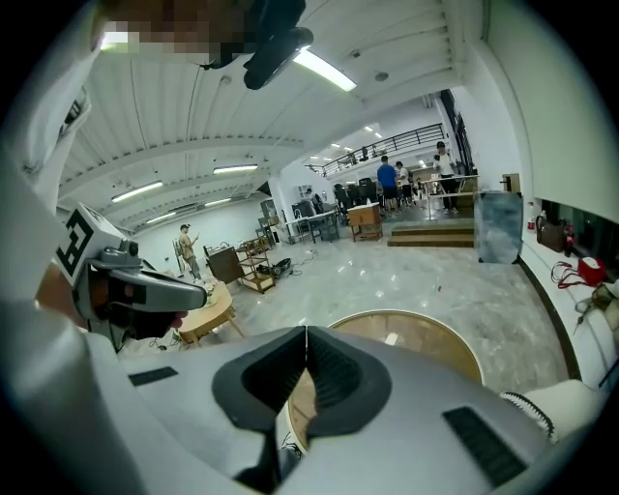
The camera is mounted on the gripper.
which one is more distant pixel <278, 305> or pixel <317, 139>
It's pixel <317, 139>.

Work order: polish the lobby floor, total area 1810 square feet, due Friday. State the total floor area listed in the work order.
The total area listed is 1810 square feet.

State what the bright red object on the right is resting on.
A white ledge

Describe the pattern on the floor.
Grey marbled pattern

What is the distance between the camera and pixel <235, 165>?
I'd say 10.0 feet.

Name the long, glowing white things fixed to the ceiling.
Ceiling lights

